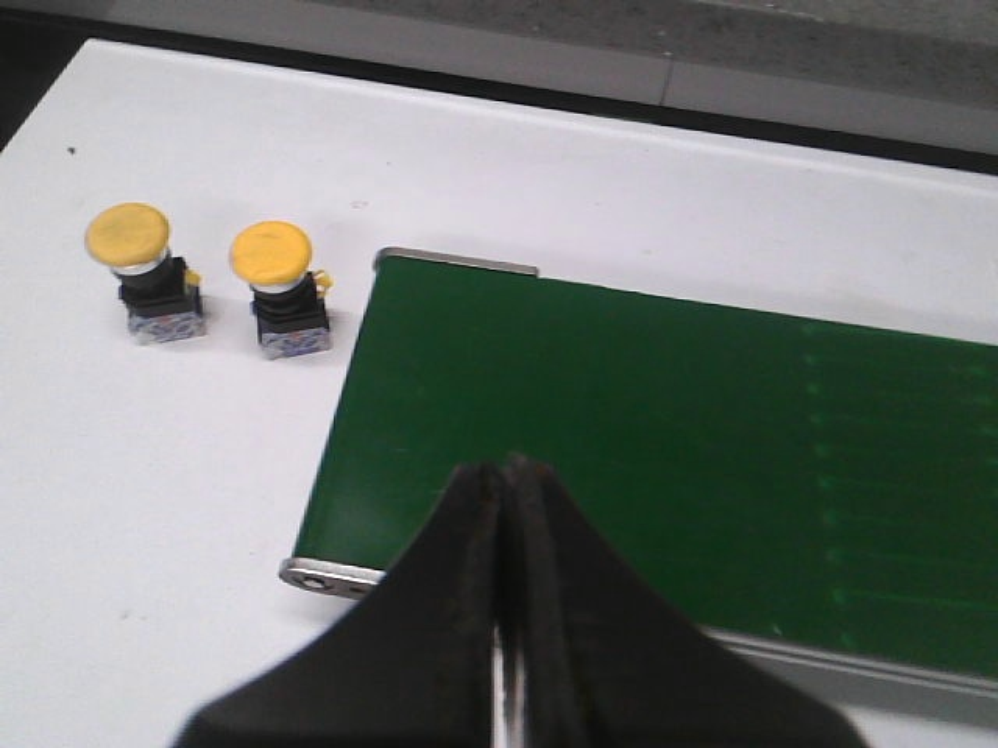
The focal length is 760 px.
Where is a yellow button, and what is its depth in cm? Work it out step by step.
Pixel: (130, 234)
Opposite edges: (86, 234), (167, 234)
Apparent size = 167 - 86 = 81 px
Physical size: about 3.6 cm
Depth = focal length * physical size / apparent size = 760 * 3.6 / 81 = 33.8 cm
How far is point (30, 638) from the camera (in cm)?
33.0
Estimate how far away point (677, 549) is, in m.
0.296
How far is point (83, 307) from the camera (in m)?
0.426
